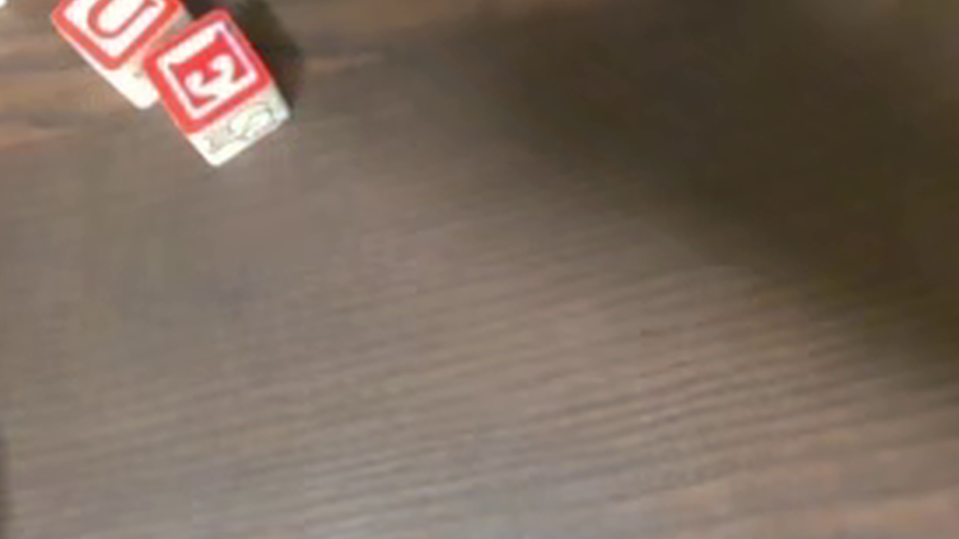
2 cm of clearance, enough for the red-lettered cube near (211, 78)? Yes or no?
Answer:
No
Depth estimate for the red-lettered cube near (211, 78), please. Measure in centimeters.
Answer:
33.0 cm
